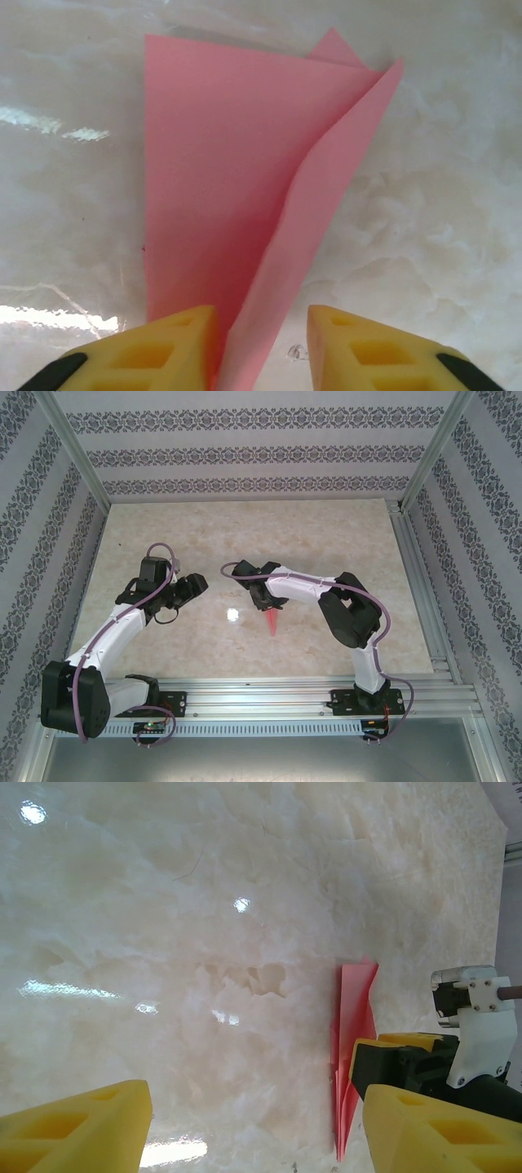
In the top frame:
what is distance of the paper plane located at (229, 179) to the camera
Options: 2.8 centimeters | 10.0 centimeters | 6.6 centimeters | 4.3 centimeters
10.0 centimeters
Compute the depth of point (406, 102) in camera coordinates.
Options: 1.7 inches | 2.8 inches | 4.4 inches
4.4 inches
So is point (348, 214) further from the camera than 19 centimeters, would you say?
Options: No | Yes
No
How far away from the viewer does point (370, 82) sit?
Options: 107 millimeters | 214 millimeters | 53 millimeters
107 millimeters
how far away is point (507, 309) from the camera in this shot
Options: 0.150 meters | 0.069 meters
0.150 meters
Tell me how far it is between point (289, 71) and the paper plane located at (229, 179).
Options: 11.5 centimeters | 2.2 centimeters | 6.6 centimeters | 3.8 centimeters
3.8 centimeters
